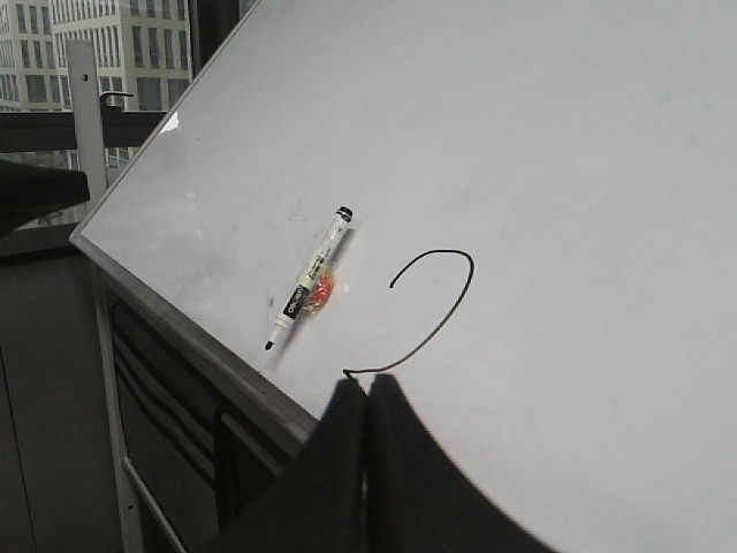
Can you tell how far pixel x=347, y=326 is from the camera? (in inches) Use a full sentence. By my estimate, pixel x=347, y=326 is 17.4 inches from the camera.
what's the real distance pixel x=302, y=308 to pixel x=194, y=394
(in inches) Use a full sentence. The segment joining pixel x=302, y=308 and pixel x=194, y=394 has a length of 10.2 inches.
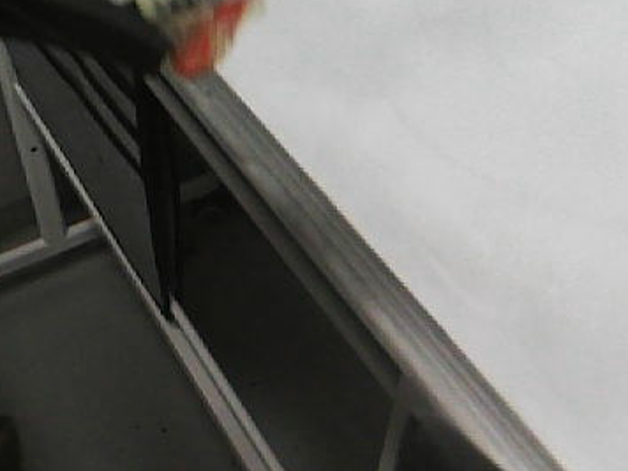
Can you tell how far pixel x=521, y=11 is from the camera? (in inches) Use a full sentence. By my estimate, pixel x=521, y=11 is 11.7 inches from the camera.
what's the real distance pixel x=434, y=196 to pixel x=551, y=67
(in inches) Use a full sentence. The segment joining pixel x=434, y=196 and pixel x=551, y=67 has a length of 2.2 inches.
